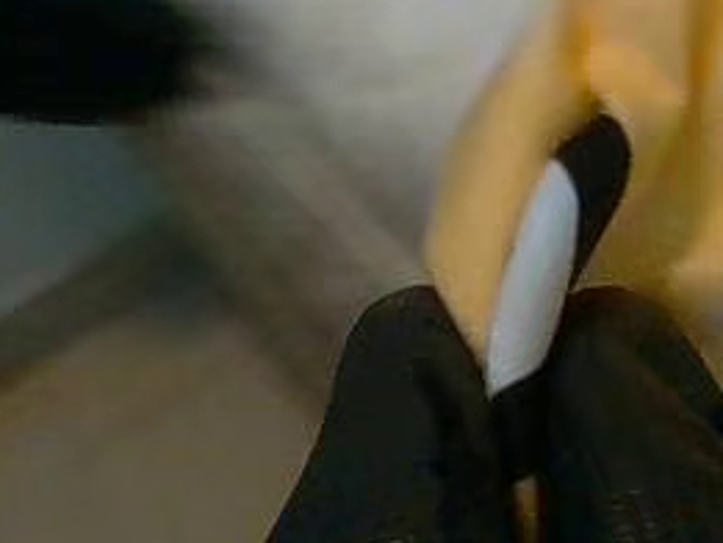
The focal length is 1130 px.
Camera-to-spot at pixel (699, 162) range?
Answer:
The spot at pixel (699, 162) sits 9.2 centimetres from the camera.
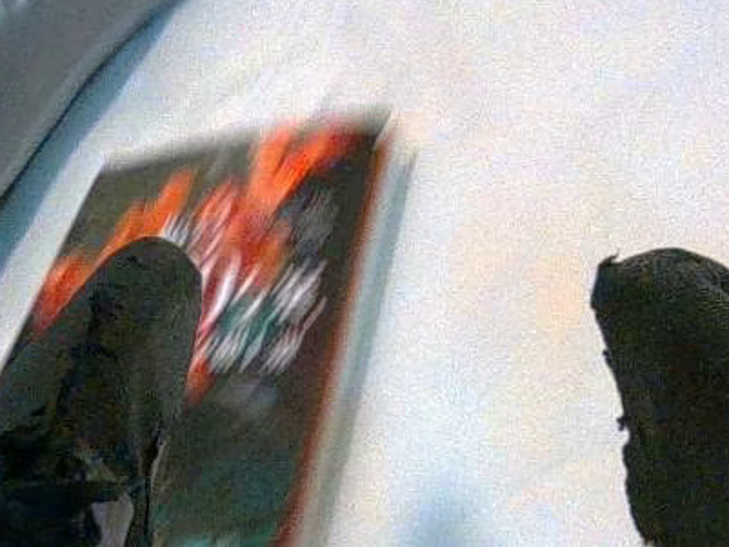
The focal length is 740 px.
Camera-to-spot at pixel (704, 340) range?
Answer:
The spot at pixel (704, 340) sits 7.9 centimetres from the camera.
